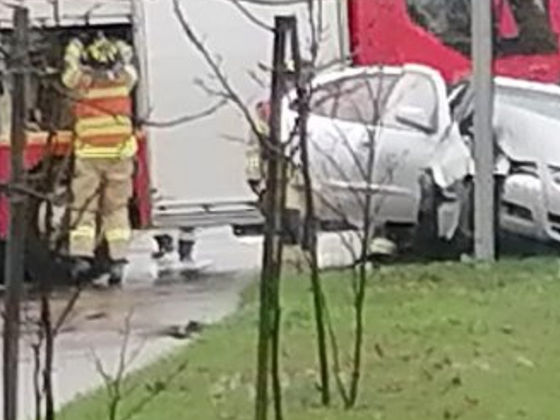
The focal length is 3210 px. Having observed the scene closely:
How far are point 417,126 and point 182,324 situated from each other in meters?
3.74

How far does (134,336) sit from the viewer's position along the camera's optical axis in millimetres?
20308

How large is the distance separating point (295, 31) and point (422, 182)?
11.4 m

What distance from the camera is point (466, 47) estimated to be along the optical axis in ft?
98.4

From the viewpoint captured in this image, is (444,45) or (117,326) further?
(444,45)

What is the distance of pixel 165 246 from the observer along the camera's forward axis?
2798 cm

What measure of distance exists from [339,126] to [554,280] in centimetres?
235

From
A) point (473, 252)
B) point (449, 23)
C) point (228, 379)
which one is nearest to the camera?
point (228, 379)

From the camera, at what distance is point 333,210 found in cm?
2063

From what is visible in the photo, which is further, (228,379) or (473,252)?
(473,252)

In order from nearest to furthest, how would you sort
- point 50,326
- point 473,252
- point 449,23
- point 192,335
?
point 50,326 < point 192,335 < point 473,252 < point 449,23

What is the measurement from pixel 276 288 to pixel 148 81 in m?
14.1

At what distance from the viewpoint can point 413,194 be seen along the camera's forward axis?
23.8 m

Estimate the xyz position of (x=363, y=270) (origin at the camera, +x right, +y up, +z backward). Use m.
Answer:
(0.39, -0.28, -14.84)

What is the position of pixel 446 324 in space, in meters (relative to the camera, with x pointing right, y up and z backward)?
(0.92, -0.63, -17.73)

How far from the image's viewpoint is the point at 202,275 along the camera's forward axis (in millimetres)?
26347

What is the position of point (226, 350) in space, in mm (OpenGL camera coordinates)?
(-280, -743, -17022)

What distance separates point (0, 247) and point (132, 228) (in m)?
1.23

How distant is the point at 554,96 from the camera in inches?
957

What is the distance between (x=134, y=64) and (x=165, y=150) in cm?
143

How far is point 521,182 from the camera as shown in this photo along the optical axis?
76.1 feet

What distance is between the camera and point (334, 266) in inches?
942
